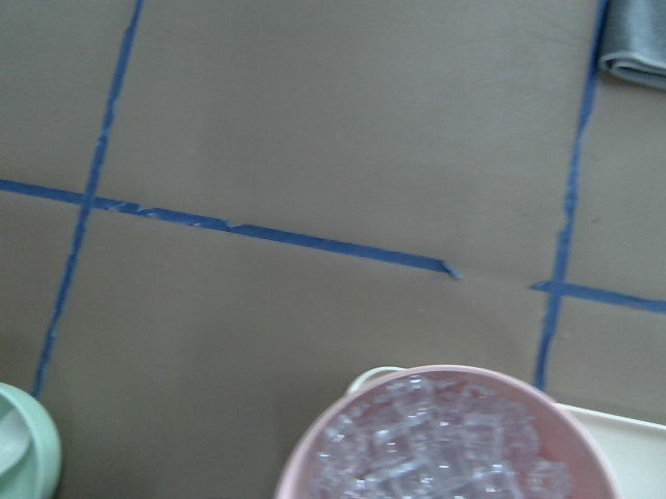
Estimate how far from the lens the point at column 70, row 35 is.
44.1cm
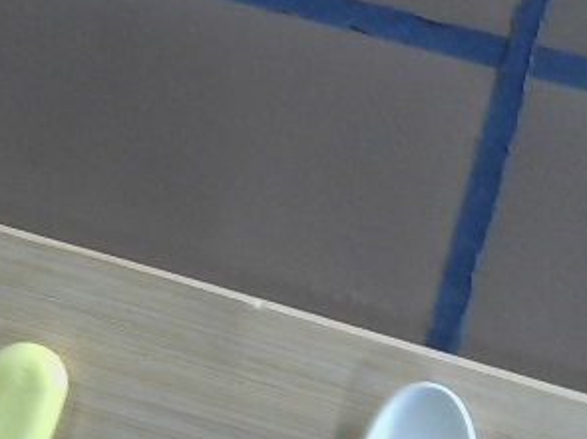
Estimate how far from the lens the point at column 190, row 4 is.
27.5cm
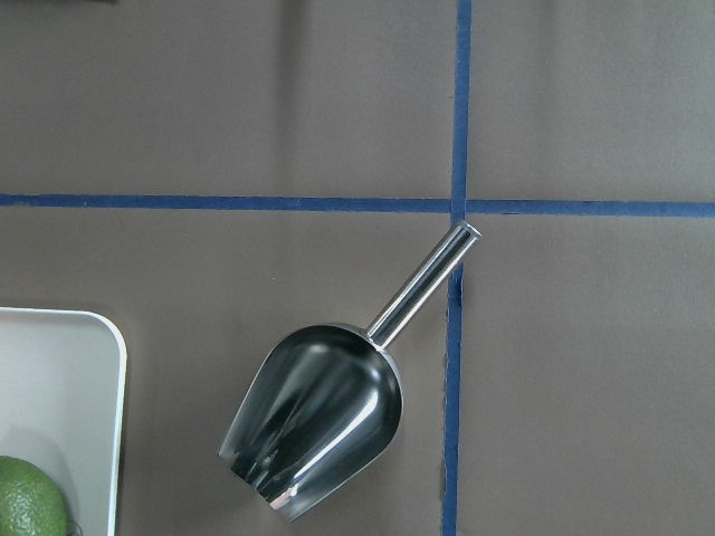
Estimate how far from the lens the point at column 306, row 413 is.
34.2cm
